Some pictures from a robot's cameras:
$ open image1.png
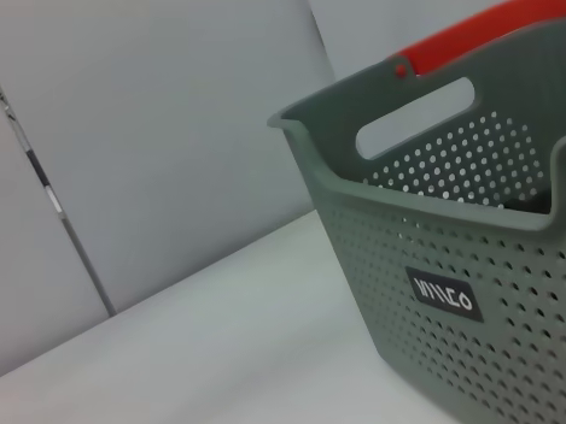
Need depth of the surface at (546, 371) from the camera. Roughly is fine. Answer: The camera is 13 in from the surface at (546, 371).
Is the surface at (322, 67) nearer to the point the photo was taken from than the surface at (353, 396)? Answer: No.
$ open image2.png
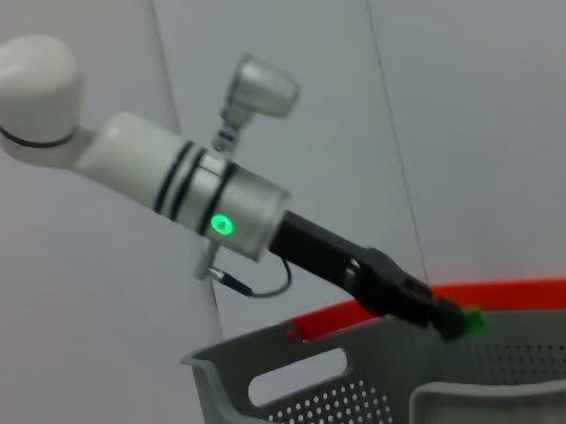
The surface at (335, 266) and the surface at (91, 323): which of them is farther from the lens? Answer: The farther one is the surface at (91, 323).
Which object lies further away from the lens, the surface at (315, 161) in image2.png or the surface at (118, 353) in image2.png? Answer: My answer is the surface at (118, 353) in image2.png.
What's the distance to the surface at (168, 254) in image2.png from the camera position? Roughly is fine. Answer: Somewhere near 39 in.
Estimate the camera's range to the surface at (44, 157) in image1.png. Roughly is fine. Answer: 32 in, roughly.
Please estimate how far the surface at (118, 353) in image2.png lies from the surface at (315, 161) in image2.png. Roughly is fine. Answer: approx 15 in
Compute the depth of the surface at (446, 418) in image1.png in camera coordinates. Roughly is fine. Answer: Maybe 18 in.
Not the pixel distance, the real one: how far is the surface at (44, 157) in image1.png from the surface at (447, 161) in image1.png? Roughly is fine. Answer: About 18 in, straight-line.
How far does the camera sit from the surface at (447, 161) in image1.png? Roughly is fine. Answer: The depth is 22 in.
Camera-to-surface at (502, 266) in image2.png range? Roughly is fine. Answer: It's 26 in away.
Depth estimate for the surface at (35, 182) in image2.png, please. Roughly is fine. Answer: Roughly 36 in from the viewpoint.
